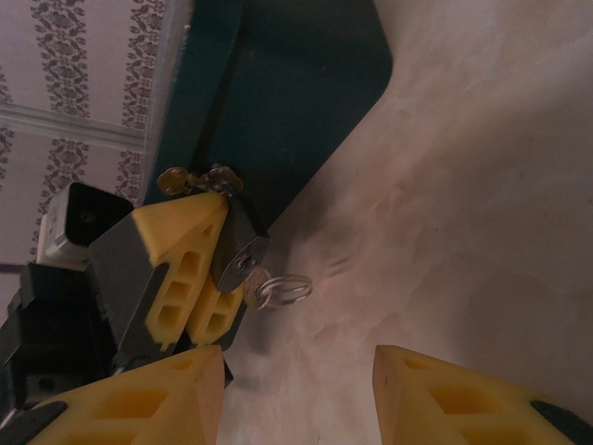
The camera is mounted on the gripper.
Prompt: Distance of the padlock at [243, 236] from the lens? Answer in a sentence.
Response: The padlock at [243, 236] sits about 5.6 in away.

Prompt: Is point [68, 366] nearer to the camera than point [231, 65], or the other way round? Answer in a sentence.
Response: Point [231, 65] is in front.

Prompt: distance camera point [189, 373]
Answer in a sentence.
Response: That's 3.0 in.

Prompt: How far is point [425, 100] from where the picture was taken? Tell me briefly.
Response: Somewhere near 4.7 in.

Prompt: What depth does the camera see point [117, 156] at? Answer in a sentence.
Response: That's 32.5 in.

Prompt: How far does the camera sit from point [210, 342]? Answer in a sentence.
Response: It's 6.6 in away.

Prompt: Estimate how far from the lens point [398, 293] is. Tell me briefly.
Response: About 4.7 in.

